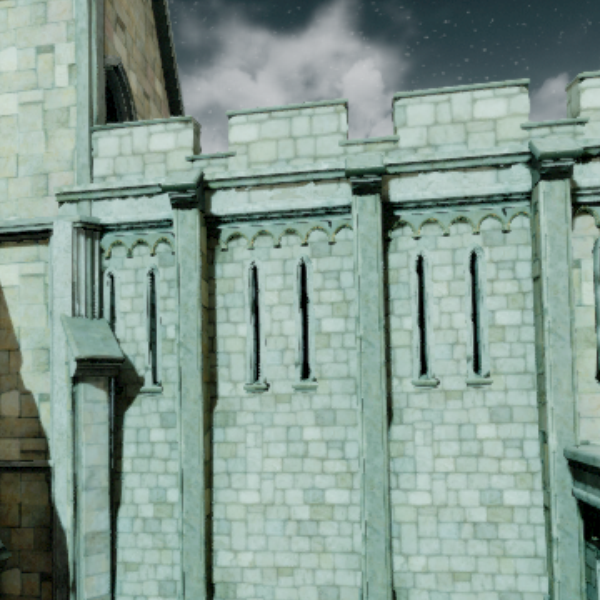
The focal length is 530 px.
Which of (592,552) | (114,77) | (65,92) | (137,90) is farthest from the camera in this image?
(137,90)

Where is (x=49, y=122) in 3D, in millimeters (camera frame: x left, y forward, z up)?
(5257, 11621, 3611)

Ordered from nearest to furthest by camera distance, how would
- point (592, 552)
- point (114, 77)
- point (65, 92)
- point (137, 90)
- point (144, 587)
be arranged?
point (592, 552) → point (144, 587) → point (65, 92) → point (114, 77) → point (137, 90)

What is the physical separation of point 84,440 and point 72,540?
1905mm

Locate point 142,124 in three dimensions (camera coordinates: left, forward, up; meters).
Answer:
(3.20, 11.32, 3.46)

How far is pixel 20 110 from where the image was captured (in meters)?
11.7

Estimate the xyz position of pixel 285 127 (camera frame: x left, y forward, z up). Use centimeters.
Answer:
(30, 1096, 324)

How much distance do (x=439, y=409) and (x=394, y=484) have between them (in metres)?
1.63

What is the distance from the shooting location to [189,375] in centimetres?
995

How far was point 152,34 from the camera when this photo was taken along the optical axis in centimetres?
1636

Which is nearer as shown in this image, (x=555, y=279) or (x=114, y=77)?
(x=555, y=279)

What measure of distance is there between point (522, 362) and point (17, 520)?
410 inches

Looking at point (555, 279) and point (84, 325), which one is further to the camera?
point (84, 325)

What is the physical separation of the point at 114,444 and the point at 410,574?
619 cm

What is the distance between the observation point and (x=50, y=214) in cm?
1126

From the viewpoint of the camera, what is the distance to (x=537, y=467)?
9.39m

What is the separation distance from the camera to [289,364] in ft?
33.9

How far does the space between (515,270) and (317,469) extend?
5.19 meters

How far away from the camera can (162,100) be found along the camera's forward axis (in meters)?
16.8

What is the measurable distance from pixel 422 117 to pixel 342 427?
5.98 meters

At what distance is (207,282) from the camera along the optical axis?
35.4 ft

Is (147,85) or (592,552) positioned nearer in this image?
(592,552)

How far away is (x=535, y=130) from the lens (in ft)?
34.0
